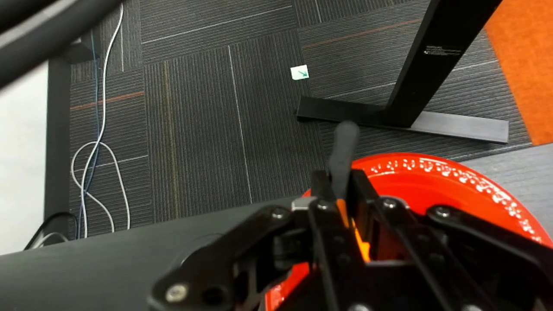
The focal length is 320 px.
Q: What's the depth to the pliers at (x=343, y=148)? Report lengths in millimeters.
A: 169 millimeters
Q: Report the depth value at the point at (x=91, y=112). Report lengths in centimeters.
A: 117.2 centimeters
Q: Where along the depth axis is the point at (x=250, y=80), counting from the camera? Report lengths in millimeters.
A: 1109 millimeters
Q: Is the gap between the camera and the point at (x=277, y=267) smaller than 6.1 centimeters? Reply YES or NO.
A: NO
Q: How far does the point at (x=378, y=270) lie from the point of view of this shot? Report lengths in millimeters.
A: 93 millimeters
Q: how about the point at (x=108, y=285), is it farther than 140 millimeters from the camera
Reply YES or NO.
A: YES
